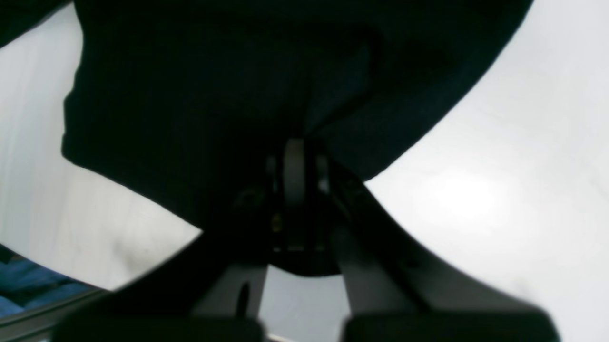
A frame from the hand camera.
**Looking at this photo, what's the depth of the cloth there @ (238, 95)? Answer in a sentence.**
The camera is 15.6 centimeters from the cloth there @ (238, 95).

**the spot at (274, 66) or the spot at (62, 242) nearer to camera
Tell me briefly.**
Going with the spot at (274, 66).

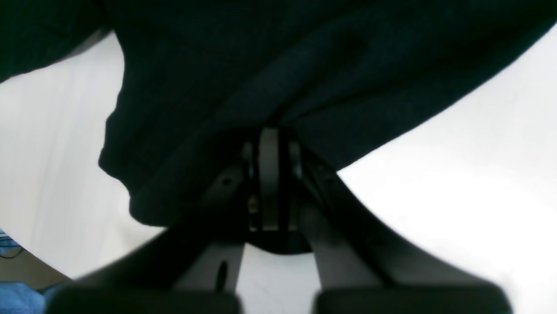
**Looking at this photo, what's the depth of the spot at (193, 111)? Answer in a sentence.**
The camera is 16.6 centimeters from the spot at (193, 111).

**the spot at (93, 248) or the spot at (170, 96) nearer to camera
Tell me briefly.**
Going with the spot at (170, 96).

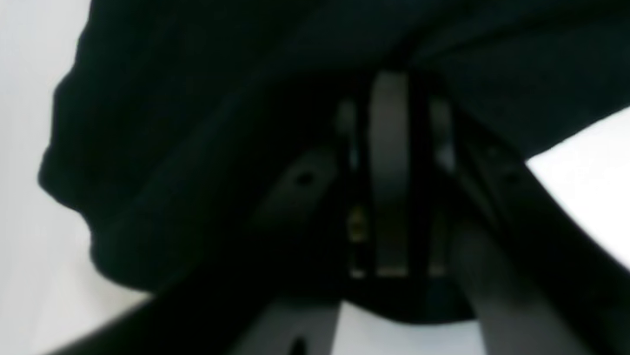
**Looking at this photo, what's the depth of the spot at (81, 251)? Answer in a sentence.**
The camera is 22.4 centimeters from the spot at (81, 251).

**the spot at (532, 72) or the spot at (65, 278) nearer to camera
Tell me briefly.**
Going with the spot at (532, 72).

